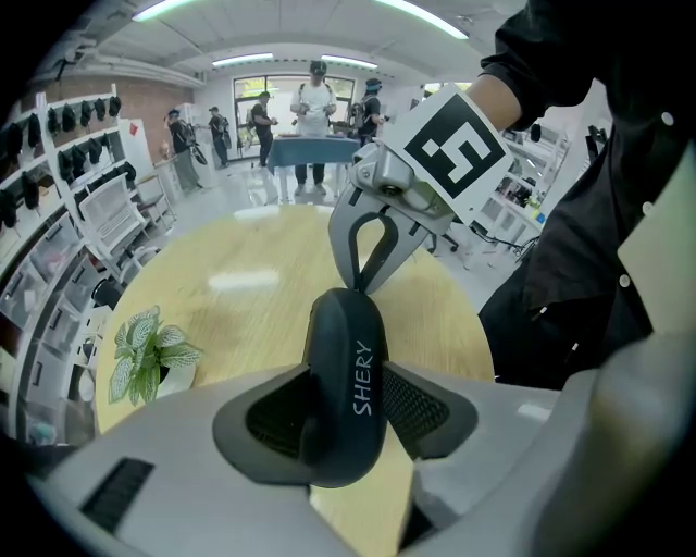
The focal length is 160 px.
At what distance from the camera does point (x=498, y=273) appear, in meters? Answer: about 1.556 m
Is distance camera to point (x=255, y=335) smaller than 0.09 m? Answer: no
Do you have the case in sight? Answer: yes
